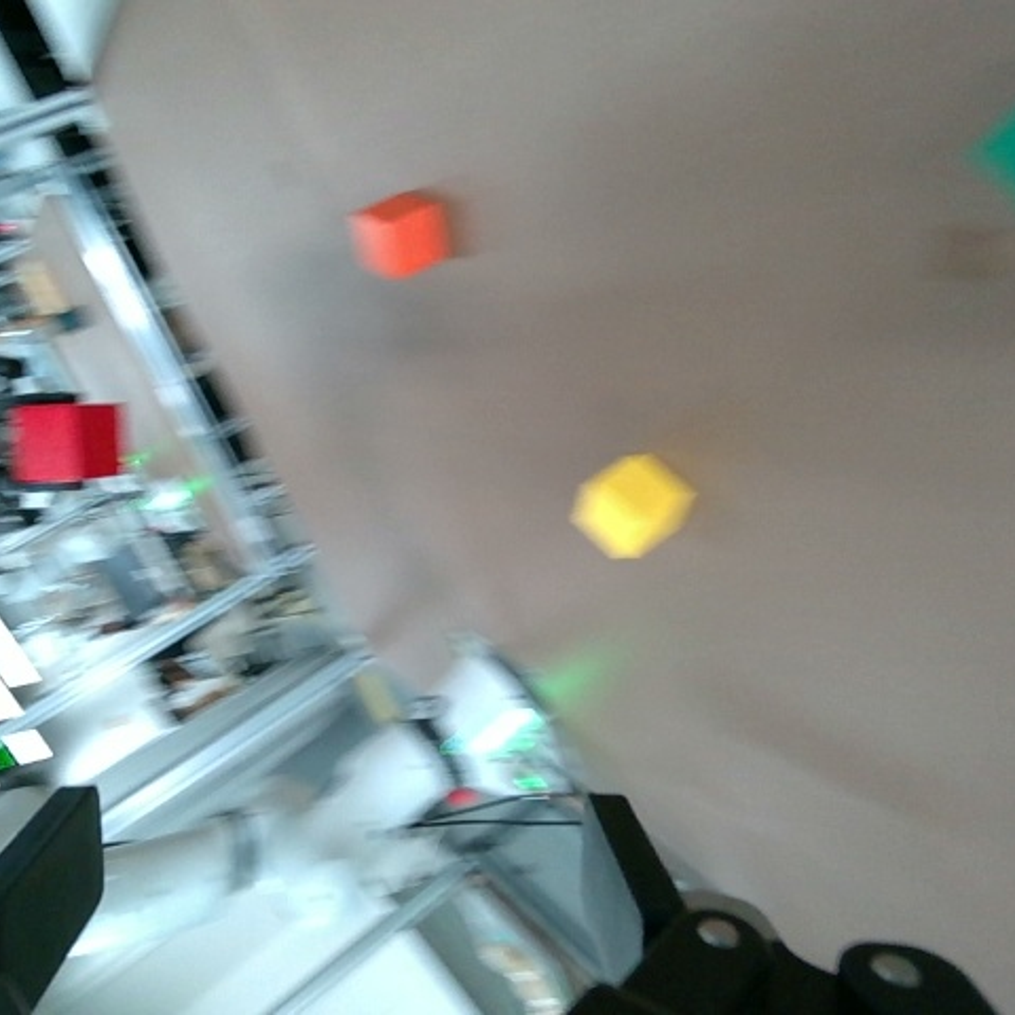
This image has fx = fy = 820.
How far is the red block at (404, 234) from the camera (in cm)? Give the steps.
True size ≈ 8.3 cm
Opposite edges: (355, 247), (447, 224)
Apparent size = sqrt((447 - 355)^2 + (247 - 224)^2) = 95 px
Distance = focal length * true size / apparent size = 820 * 8.3 / 95 = 71.6 cm
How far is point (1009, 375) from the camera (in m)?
0.365
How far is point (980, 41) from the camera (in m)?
0.311
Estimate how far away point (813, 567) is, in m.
0.531
